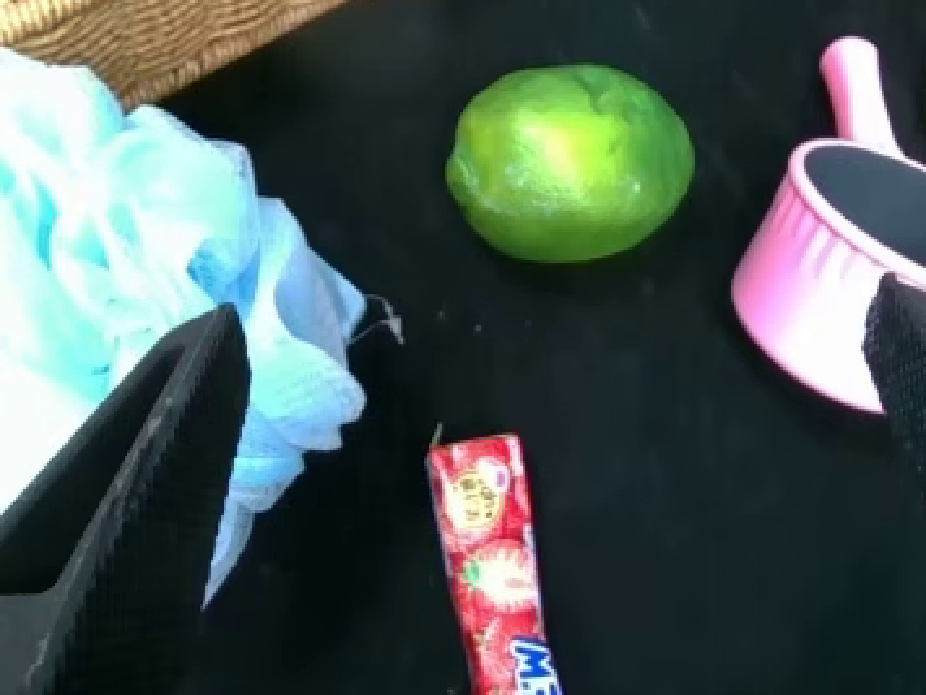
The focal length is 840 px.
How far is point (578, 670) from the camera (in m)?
0.265
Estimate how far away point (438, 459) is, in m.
0.264
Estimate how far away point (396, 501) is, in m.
0.270
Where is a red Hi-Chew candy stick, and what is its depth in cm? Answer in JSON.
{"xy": [479, 480], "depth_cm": 26.1}
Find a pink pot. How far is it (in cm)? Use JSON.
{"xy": [877, 199], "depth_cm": 29.3}
